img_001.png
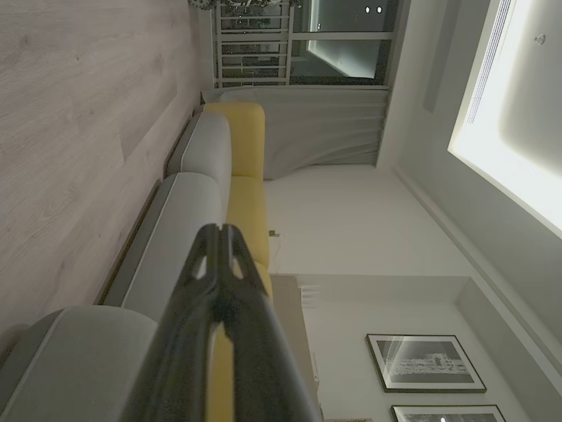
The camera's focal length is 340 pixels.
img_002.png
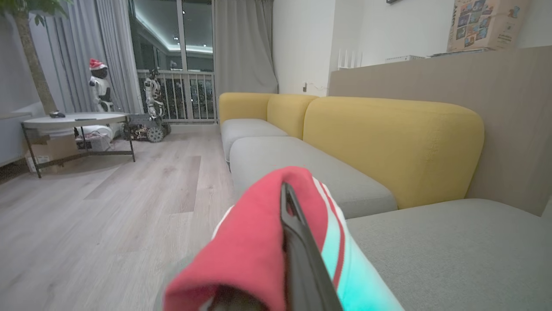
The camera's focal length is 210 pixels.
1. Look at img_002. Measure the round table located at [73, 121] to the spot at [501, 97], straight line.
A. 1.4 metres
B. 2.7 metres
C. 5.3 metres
B
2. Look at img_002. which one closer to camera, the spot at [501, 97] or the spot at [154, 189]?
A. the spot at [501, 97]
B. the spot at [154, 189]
A
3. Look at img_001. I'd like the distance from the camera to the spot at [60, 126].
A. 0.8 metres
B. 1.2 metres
A
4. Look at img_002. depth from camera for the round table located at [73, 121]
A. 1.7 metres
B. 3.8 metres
A
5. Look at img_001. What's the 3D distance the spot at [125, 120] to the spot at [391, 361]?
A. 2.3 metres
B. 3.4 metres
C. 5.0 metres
A
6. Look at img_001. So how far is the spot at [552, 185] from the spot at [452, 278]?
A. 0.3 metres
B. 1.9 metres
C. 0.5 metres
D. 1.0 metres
D
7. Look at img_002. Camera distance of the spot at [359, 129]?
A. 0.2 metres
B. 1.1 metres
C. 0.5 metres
B
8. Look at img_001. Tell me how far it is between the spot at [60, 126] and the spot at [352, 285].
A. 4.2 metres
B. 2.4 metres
B
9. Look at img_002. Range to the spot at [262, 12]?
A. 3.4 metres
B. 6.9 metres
A
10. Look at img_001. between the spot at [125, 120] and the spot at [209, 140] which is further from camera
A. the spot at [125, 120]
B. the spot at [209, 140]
B
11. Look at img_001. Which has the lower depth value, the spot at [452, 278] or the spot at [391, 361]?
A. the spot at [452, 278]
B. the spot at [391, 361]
B
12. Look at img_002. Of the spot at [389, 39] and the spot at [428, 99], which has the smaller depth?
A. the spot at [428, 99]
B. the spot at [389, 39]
A
